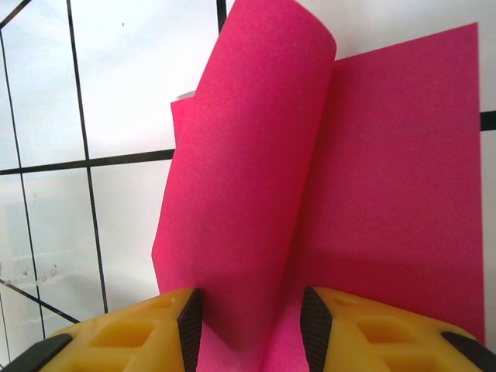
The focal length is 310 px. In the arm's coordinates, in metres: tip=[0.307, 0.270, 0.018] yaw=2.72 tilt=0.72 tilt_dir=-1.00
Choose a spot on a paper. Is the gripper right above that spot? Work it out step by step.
Paper: pixel (383, 226)
Where the gripper would land: (254, 302)
Error right in the image ≈ 0.034 m
Error up in the image ≈ 0.025 m
Image right, in the arm's axes = (cos(yaw), sin(yaw)) = (cos(2.72), sin(2.72)) = (-0.912, 0.409)
Image up, in the arm's axes = (-sin(yaw), cos(yaw)) = (-0.409, -0.912)
Move = error right × image right + error up × image up = 0.034 × (-0.912, 0.409) + 0.025 × (-0.409, -0.912) = (-0.041, -0.009) m
New position = tip + move = (0.307, 0.270) + (-0.041, -0.009) = (0.266, 0.261) m
Distance to move = √((-0.041)² + (-0.009)²) = 0.042 m
Lined up (within 0.02 m)? 0.042 ≥ 0.02, so no
